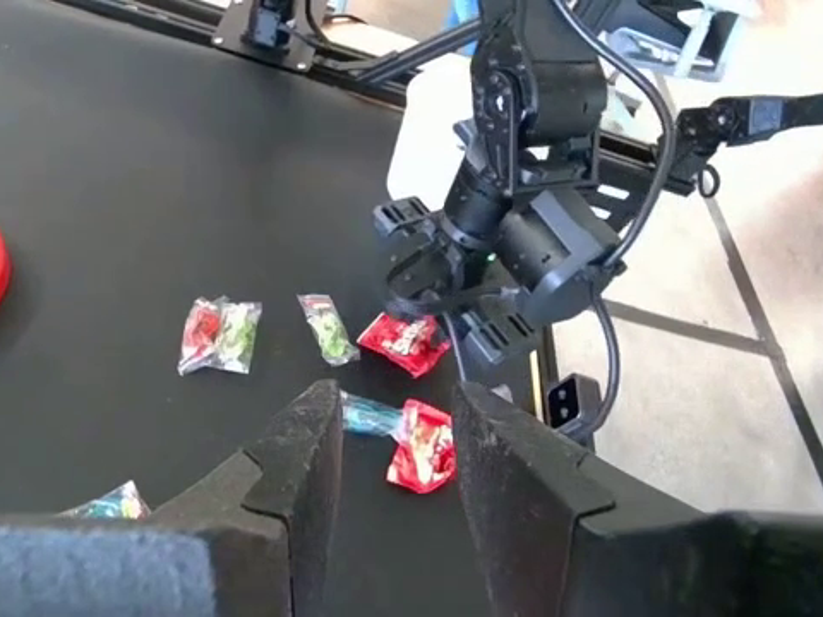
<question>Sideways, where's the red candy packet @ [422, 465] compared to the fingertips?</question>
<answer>4.6 cm to the right</answer>
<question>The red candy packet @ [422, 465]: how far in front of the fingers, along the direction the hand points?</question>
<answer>28.6 cm</answer>
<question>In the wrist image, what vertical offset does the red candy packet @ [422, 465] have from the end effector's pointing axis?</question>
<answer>21.5 cm down</answer>
